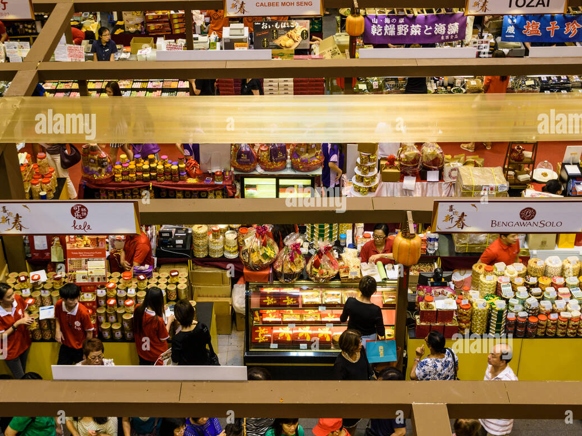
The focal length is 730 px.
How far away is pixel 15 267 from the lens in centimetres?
864

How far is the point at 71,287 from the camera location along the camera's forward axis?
736cm

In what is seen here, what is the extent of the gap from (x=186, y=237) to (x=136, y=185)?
1.42m

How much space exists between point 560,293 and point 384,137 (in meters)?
2.72

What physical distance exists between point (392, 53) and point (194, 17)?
7.48 m

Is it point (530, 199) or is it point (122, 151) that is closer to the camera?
point (530, 199)

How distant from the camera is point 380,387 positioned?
4.06 m

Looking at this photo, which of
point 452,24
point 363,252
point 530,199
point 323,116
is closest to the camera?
point 530,199

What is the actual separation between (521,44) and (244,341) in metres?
8.59

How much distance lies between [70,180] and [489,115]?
6.49m

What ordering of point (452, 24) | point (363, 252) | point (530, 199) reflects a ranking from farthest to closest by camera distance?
point (452, 24)
point (363, 252)
point (530, 199)

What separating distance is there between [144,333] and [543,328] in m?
4.21

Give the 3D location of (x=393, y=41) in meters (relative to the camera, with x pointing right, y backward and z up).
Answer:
(1.51, -10.74, 2.61)

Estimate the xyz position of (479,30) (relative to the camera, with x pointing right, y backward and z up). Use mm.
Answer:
(3967, -15237, 3956)

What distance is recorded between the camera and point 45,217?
20.2 feet

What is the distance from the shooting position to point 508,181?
10.7 meters

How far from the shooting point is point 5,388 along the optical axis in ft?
13.4

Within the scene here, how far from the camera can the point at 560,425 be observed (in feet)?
25.0

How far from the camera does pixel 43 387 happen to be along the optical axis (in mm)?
4104

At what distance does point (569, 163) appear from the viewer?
10.8m

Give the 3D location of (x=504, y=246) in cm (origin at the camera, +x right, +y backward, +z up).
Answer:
(250, -845, -33)

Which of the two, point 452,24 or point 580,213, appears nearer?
point 580,213

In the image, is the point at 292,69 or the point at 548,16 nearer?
the point at 292,69
